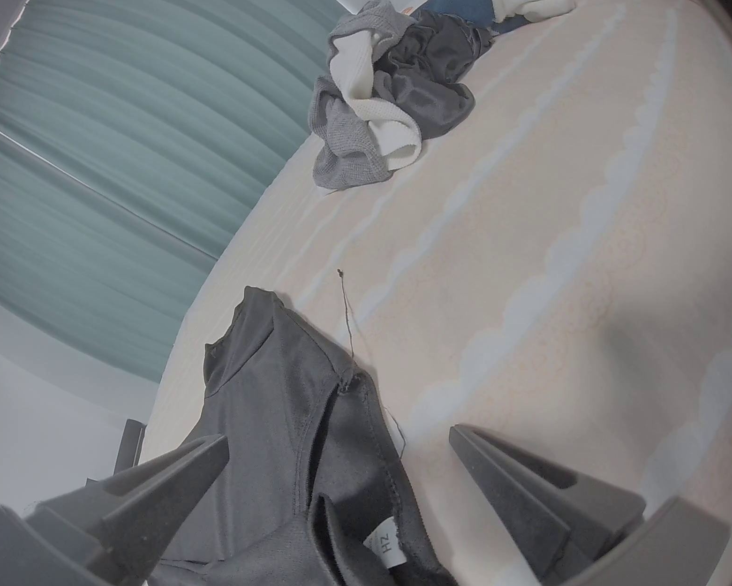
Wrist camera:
### Check whether the distance from the camera to the point at (136, 419) exceeds 0.7 meters. (yes/no)
yes

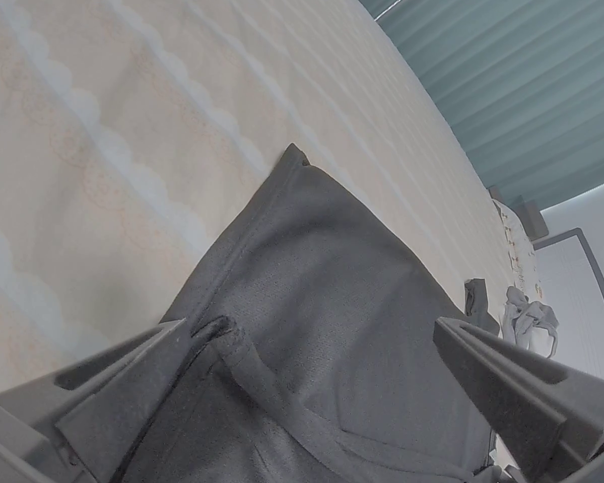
### Check whether the distance from the camera to the point at (403, 272) exceeds 0.1 meters. (yes/no)
yes

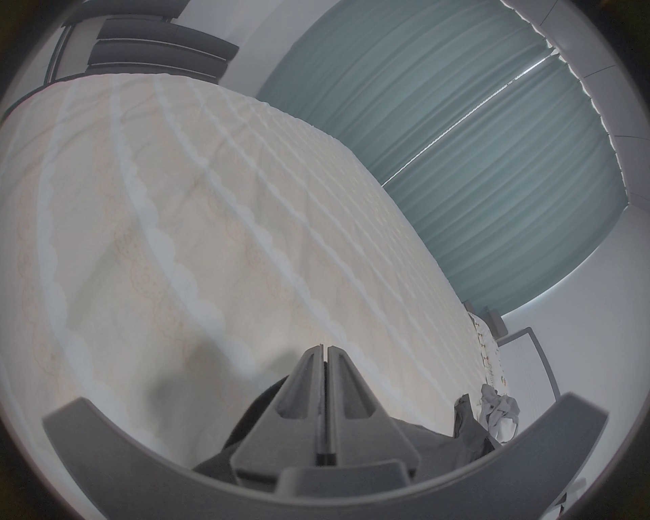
### Check whether the distance from the camera to the point at (382, 325) exceeds 0.5 meters. (yes/no)
no

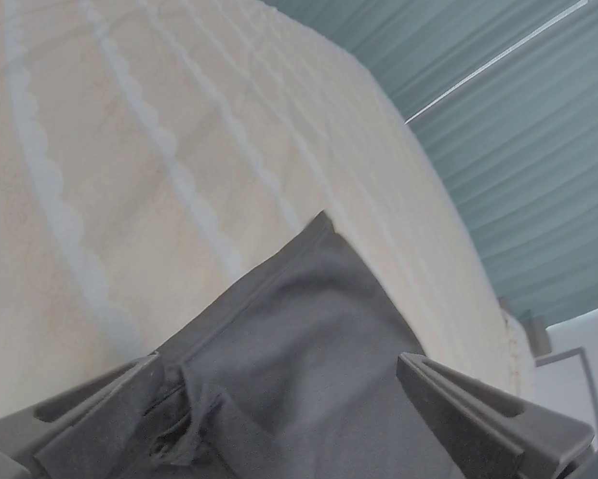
### Check whether the distance from the camera to the point at (384, 390) exceeds 0.5 meters. (yes/no)
no

